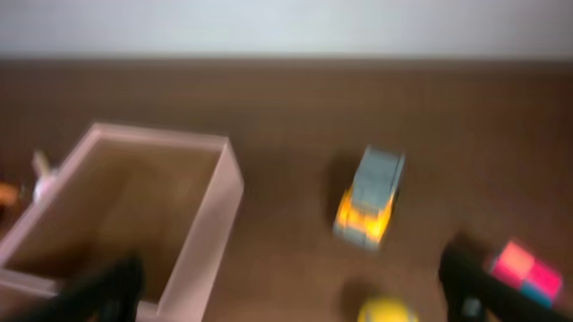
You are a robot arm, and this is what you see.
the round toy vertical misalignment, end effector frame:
down: 166mm
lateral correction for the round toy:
right
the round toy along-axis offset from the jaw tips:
115mm
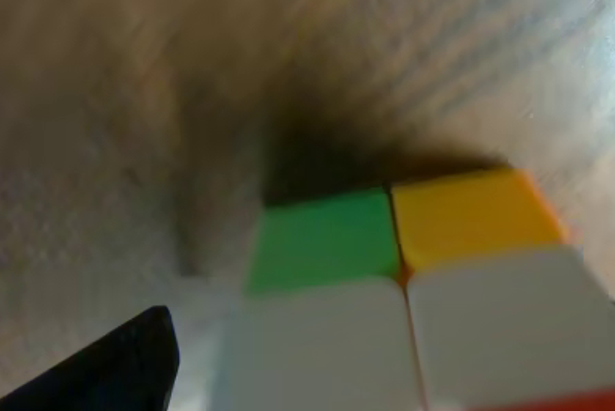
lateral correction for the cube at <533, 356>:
right
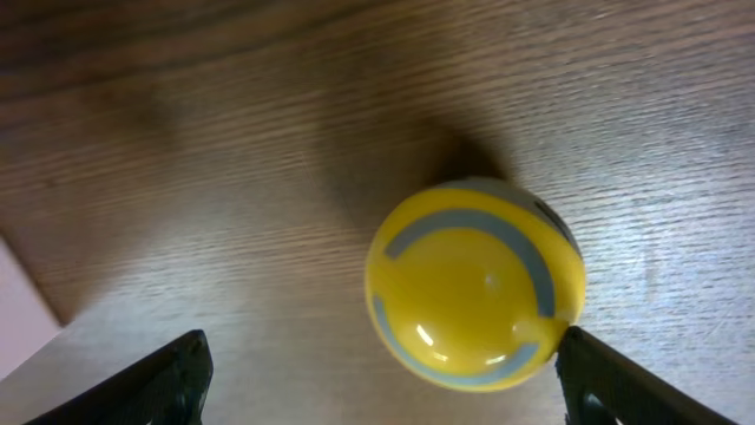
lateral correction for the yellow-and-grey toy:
right
